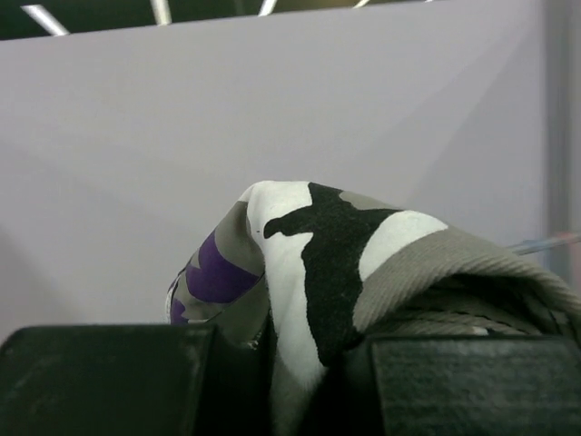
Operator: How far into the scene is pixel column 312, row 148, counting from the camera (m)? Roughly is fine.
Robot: Roughly 0.67 m.
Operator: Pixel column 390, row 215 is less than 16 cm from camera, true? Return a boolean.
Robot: True
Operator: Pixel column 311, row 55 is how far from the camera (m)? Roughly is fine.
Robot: Maybe 0.64 m.
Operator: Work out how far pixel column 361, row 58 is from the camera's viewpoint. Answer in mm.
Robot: Maybe 664 mm.
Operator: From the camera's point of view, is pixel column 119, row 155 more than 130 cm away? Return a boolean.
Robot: False
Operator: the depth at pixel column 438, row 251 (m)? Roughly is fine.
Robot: It's roughly 0.06 m from the lens.
